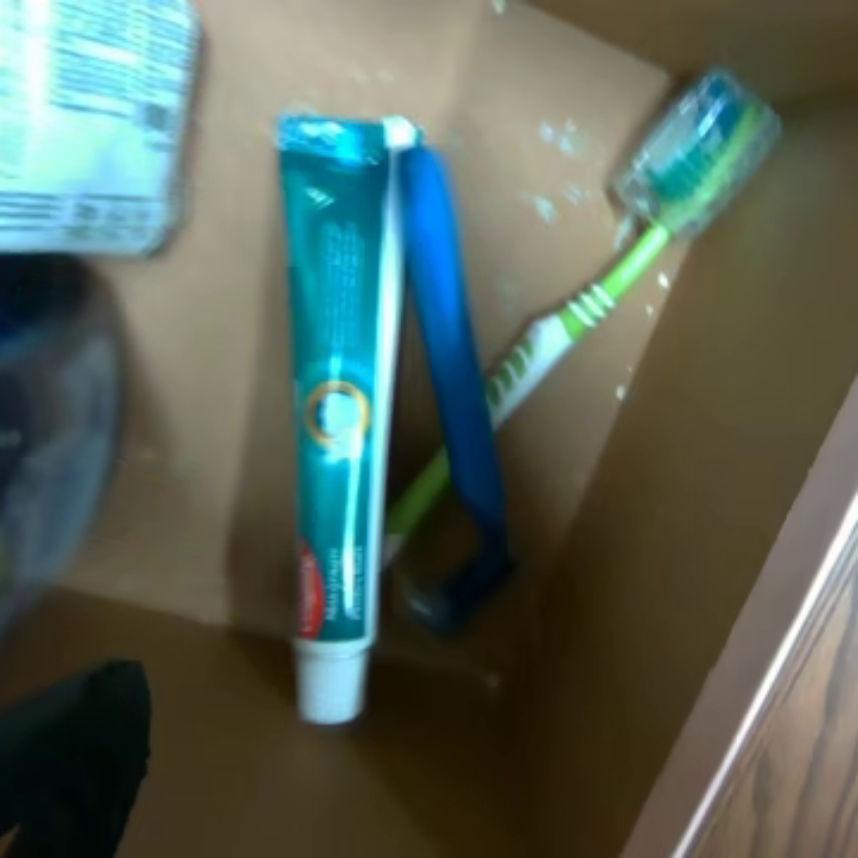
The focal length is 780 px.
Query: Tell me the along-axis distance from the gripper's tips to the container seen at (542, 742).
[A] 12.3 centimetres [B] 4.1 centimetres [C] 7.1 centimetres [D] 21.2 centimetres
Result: C
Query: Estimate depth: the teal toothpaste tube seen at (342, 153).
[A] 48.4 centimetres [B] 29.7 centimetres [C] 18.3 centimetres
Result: C
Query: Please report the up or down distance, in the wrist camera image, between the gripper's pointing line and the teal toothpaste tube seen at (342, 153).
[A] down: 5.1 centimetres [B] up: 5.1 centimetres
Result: B
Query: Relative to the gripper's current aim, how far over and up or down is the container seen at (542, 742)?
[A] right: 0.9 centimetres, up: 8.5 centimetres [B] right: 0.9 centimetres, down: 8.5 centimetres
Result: B
